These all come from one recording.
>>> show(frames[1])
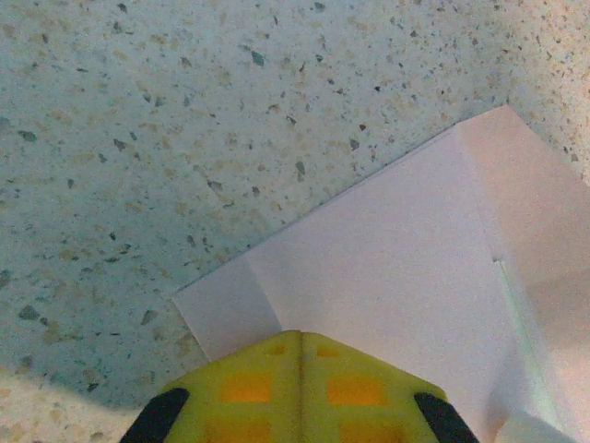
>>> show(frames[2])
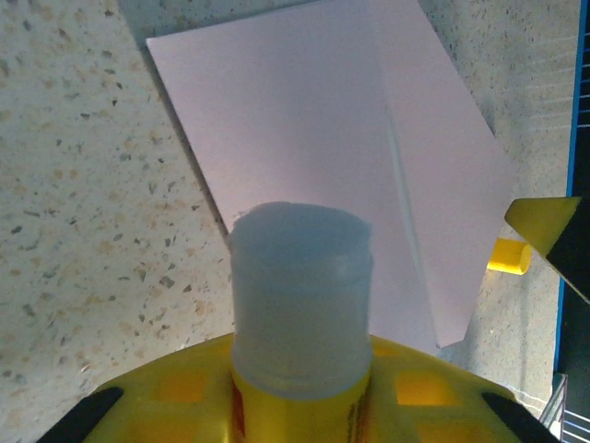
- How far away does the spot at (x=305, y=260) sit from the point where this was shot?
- Approximately 0.053 m.
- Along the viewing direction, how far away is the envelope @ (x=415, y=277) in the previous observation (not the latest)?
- Approximately 0.114 m.
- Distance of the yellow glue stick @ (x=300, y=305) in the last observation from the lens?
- Approximately 0.055 m.
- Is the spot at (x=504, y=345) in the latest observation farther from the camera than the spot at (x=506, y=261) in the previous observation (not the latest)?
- Yes.
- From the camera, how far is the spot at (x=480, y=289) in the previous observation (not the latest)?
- Approximately 0.127 m.
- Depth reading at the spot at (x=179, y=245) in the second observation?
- Approximately 0.114 m.
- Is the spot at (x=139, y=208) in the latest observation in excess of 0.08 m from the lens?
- Yes.
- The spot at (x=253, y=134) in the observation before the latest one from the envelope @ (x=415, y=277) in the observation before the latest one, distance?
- Approximately 0.067 m.
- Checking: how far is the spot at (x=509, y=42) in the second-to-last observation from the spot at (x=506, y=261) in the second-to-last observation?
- Approximately 0.088 m.
